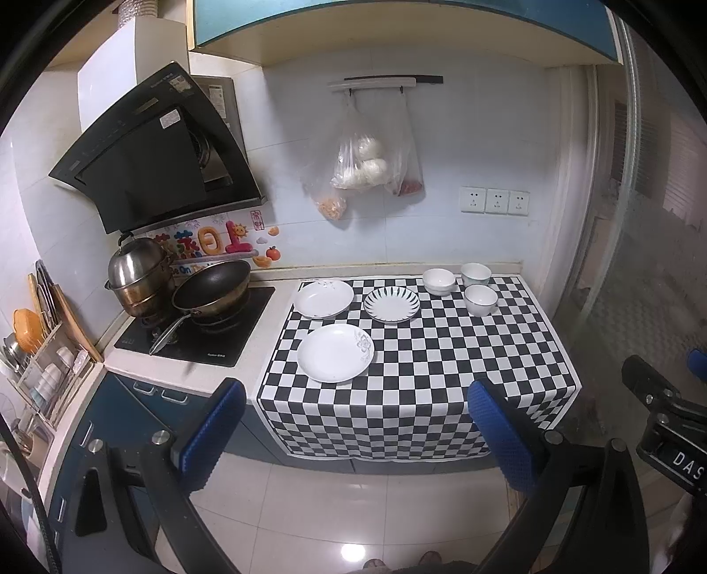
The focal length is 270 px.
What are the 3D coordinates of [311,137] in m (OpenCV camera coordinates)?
(-0.151, -0.551, 0.796)

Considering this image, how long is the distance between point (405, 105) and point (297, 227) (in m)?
0.61

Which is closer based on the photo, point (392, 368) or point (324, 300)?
point (392, 368)

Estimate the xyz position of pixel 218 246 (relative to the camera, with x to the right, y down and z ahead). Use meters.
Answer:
(-0.625, -0.240, 1.108)

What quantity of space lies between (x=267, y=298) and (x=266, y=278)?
147 mm

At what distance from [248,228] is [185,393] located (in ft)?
2.29

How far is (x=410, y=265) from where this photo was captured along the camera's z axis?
3.495 feet

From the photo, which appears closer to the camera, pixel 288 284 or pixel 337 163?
pixel 337 163

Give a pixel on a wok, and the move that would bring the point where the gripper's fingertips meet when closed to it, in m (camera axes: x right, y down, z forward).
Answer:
(212, 292), offset (-0.585, -0.063, 0.865)

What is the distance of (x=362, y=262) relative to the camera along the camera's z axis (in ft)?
3.58

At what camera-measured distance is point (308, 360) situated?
30.47 inches

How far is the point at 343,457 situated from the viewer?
83.5 cm

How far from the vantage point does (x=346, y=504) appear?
3.483 ft

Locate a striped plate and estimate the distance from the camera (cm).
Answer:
(390,304), 94.2 cm

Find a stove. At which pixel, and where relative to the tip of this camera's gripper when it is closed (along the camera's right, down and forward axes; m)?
(195,326), offset (-0.645, 0.074, 0.815)

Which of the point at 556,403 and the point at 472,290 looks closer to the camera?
the point at 556,403

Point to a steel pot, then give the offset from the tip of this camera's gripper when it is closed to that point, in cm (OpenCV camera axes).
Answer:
(139,279), offset (-87.6, -11.5, 70.6)

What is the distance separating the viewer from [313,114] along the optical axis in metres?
0.74

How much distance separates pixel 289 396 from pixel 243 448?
2.324 feet

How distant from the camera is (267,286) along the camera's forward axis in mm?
1126

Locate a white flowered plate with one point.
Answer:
[335,351]

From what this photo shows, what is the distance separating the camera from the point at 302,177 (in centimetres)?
87.3

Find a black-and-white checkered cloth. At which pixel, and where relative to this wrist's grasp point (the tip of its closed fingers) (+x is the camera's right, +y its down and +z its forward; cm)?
(442,375), offset (23.6, 17.2, 55.8)
